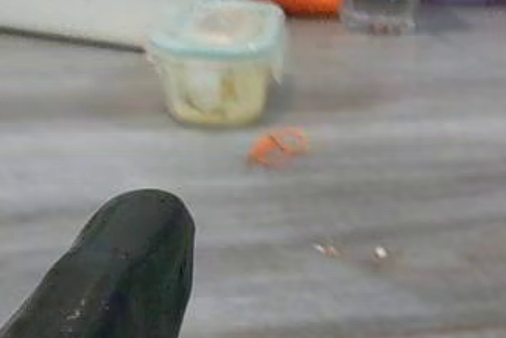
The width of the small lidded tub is 6.8 centimeters.
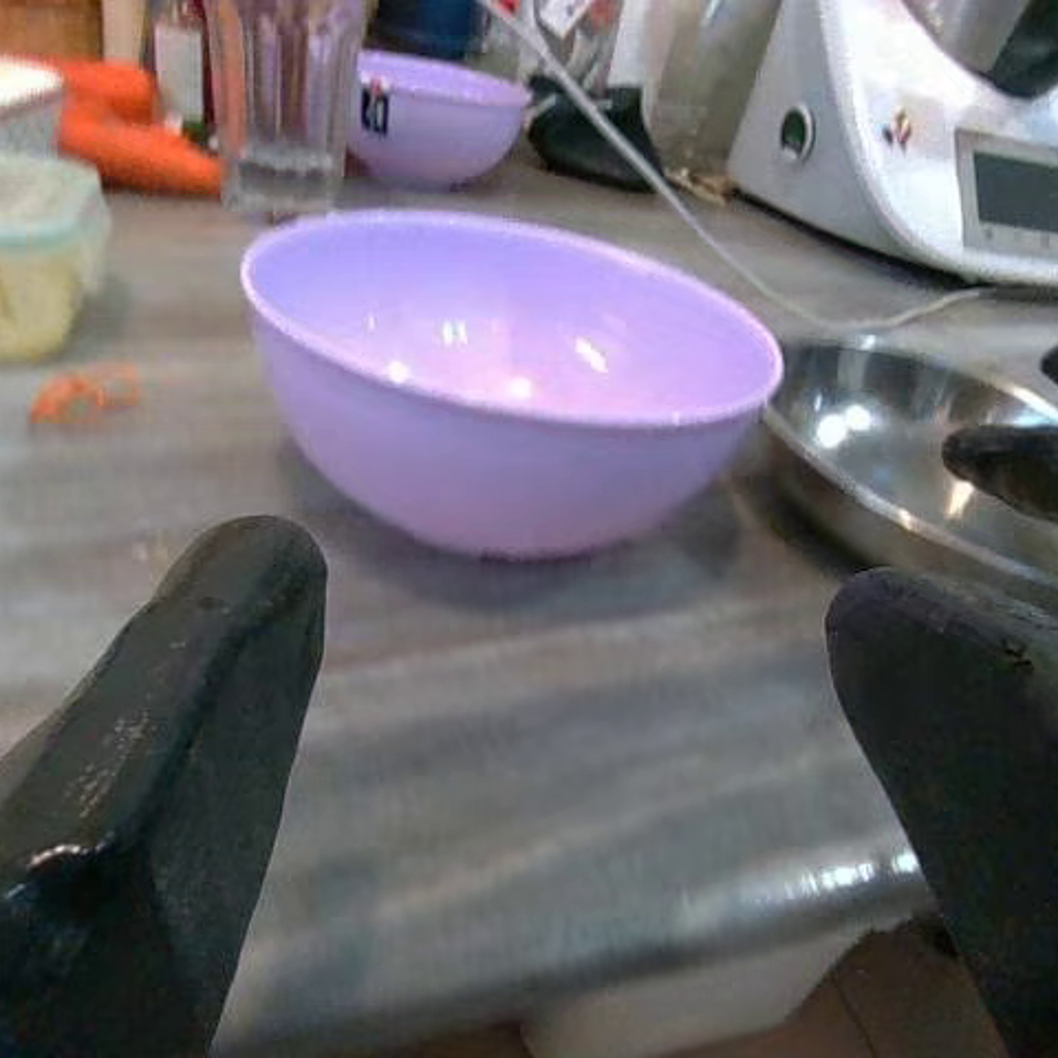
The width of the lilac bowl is 11.9 centimeters.
